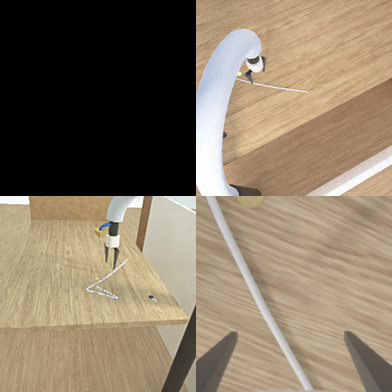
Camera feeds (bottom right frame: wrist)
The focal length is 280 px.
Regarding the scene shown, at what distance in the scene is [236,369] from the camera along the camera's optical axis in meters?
0.22

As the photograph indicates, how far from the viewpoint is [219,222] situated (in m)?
0.19

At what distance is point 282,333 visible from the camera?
0.21m

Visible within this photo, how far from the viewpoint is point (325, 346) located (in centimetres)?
21.7

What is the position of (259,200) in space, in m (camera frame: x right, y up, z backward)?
(-0.024, 0.064, -0.190)

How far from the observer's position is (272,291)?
20.7cm

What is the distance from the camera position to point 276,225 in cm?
19.6

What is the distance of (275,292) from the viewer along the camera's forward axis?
20.7 centimetres

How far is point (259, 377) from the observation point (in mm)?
223

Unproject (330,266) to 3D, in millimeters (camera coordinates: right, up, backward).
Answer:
(26, 20, -203)

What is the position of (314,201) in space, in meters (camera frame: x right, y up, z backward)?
(0.014, 0.064, -0.193)

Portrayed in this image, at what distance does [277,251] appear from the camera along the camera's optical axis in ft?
0.66
